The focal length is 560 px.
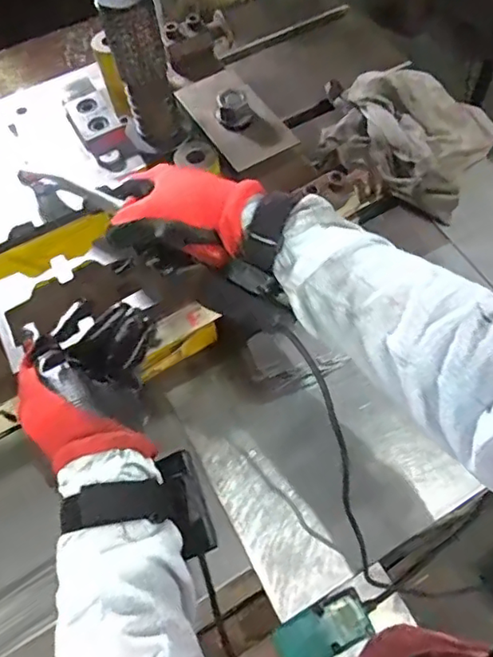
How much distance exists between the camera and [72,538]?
0.35 meters

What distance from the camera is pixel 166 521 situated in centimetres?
36.6

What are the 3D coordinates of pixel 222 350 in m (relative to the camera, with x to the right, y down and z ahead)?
(-0.026, 0.024, 0.625)

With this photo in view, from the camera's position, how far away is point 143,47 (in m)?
0.48

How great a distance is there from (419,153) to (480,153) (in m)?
0.11

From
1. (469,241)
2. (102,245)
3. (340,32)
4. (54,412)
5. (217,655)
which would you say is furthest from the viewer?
(217,655)

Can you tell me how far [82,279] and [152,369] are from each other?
12.7cm

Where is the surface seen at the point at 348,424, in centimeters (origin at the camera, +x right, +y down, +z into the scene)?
(11.0, 10.3, 61.0)

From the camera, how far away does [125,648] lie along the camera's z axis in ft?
1.01

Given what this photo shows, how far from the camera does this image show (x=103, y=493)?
345 millimetres

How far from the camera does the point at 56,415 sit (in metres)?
0.36

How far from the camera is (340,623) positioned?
1191 millimetres

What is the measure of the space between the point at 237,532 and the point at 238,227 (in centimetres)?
33.3

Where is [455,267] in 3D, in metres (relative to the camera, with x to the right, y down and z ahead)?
(0.268, -0.079, 0.710)

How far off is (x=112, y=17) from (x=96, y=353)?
0.28 m

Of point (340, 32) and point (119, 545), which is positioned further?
point (340, 32)

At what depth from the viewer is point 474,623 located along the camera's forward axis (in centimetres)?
123.2

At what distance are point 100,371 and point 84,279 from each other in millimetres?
157

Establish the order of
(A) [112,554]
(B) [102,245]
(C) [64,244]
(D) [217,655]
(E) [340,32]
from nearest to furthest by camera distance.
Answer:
(A) [112,554] < (B) [102,245] < (C) [64,244] < (E) [340,32] < (D) [217,655]

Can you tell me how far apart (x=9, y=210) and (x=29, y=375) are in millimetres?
192

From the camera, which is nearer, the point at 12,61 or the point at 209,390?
the point at 209,390

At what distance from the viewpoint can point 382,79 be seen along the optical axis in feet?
2.51

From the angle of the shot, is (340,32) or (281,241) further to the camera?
(340,32)
